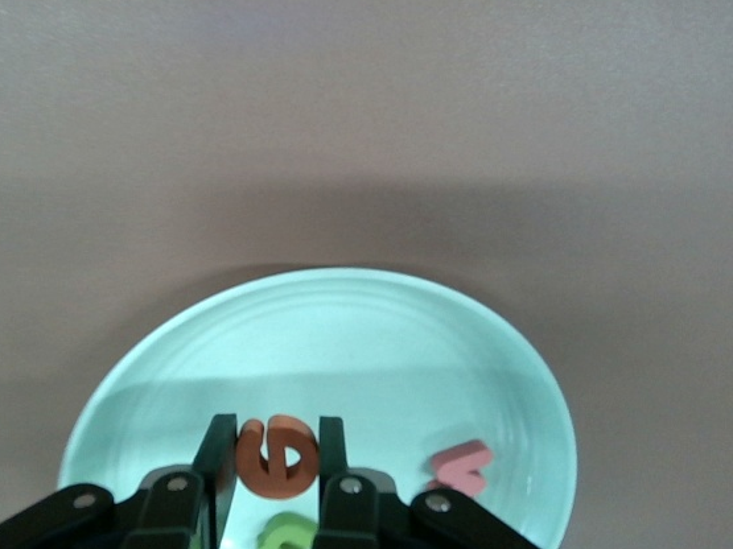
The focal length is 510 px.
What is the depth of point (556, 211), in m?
0.201
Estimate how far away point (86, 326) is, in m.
0.193
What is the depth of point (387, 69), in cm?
18.0
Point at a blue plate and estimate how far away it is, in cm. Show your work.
Position in the image: (387, 351)
Endpoints: (114, 368), (570, 425)
Span in pixels = √((570 - 114)² + (425 - 368)²) = 460 px
True span ≈ 17.1 cm
Depth = focal length · true span / span in pixels = 510 · 17.1 / 460 = 19.0 cm
